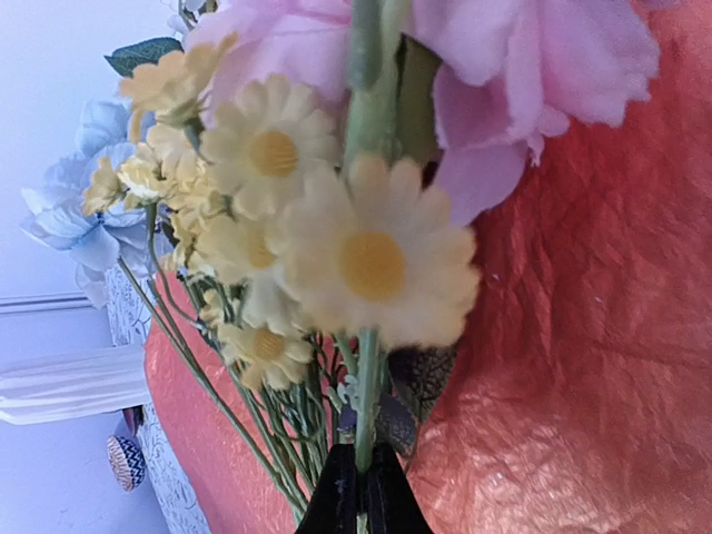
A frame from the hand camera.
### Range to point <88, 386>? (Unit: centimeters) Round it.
Point <88, 386> sits about 36 cm away.

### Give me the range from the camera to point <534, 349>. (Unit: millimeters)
95 mm, roughly.

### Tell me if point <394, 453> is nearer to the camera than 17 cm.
Yes

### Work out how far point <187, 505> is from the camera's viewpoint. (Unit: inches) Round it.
The depth is 15 in.

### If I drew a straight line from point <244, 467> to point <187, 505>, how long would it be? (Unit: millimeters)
The distance is about 294 mm.

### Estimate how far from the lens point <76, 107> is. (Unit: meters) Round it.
It's 0.35 m away.

